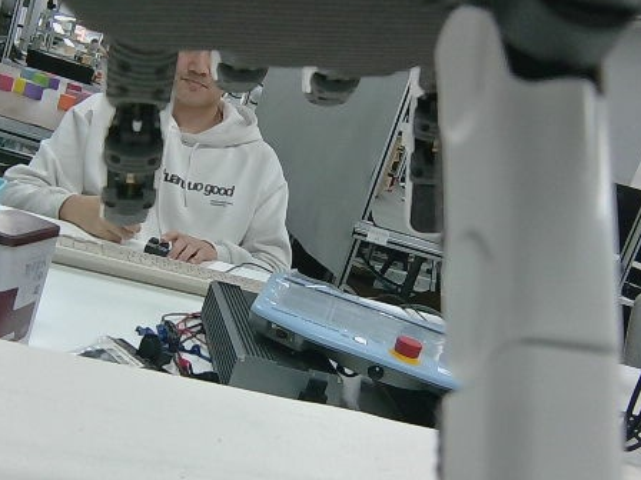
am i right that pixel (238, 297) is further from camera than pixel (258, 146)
nope
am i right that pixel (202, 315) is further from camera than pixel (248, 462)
yep
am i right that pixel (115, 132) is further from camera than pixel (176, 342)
nope
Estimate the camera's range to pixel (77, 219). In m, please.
1.154
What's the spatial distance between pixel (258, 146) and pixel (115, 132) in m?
1.213
